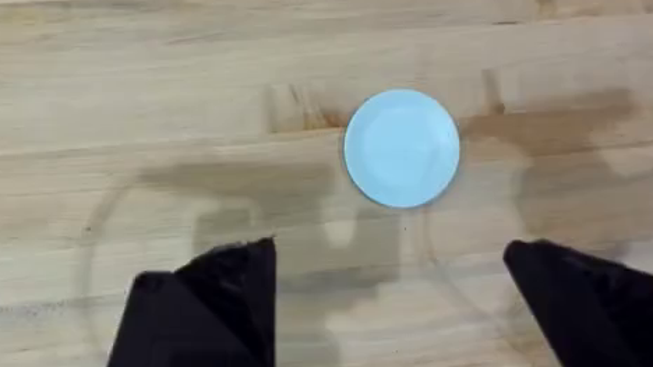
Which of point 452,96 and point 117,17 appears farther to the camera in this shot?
point 452,96

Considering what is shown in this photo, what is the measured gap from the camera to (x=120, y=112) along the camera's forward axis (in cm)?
46.4

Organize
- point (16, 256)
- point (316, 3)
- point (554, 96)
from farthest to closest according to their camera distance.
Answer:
point (554, 96), point (316, 3), point (16, 256)

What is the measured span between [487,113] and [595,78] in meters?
0.121

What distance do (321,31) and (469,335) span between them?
0.335m

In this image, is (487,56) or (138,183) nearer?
(138,183)

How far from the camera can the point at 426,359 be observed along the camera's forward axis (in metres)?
0.510

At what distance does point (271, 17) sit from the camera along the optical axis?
0.495 metres

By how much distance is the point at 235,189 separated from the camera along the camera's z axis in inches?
18.95

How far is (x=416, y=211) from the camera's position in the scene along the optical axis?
1.688 ft

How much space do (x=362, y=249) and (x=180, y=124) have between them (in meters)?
0.212

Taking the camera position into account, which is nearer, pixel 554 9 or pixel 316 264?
pixel 316 264

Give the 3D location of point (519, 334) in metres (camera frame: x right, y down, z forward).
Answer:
(0.195, 0.154, 0.530)

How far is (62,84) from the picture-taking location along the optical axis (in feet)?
1.492

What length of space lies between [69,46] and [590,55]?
0.515 meters

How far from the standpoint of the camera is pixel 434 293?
0.515 metres

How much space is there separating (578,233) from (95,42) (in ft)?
1.681

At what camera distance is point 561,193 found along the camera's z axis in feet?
1.787

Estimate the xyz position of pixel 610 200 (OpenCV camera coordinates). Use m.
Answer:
(0.290, 0.018, 0.554)

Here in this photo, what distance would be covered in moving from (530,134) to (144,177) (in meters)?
0.386

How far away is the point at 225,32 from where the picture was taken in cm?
48.6

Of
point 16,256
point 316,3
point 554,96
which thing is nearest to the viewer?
point 16,256

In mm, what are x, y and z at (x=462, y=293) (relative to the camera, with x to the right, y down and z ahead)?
(135, 111, 520)
